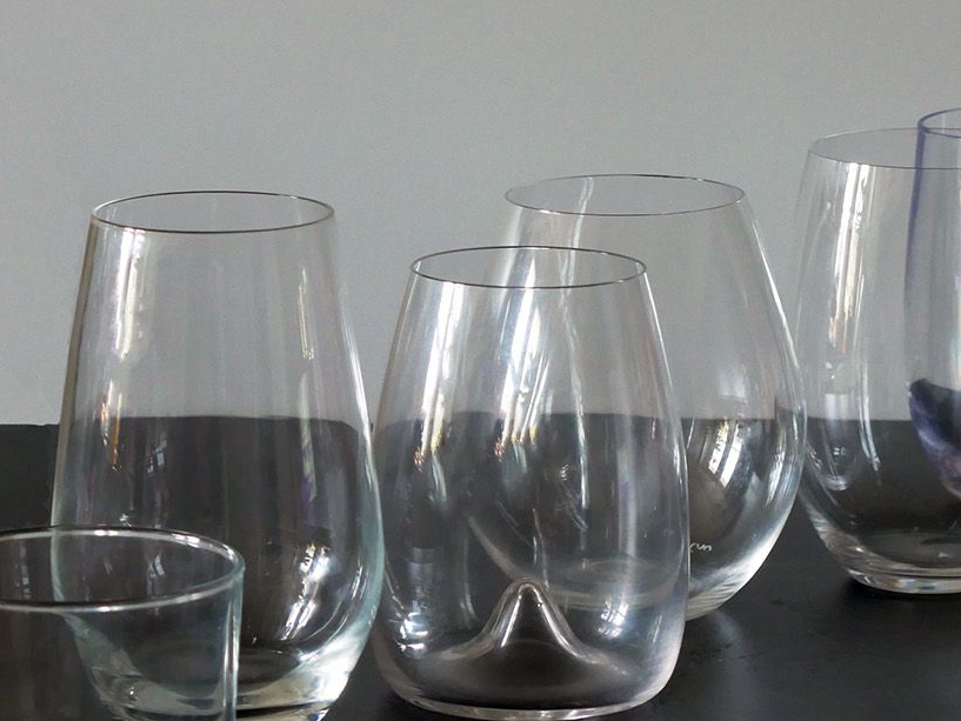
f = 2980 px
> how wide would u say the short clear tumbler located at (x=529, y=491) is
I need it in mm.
About 79 mm.
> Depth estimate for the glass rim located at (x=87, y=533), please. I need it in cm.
Around 77.3 cm.
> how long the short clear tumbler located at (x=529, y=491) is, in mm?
I'd put the short clear tumbler located at (x=529, y=491) at 127 mm.
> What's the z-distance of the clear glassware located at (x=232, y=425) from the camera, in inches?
About 31.0 in.
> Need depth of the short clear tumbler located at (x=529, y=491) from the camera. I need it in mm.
Roughly 790 mm from the viewpoint.
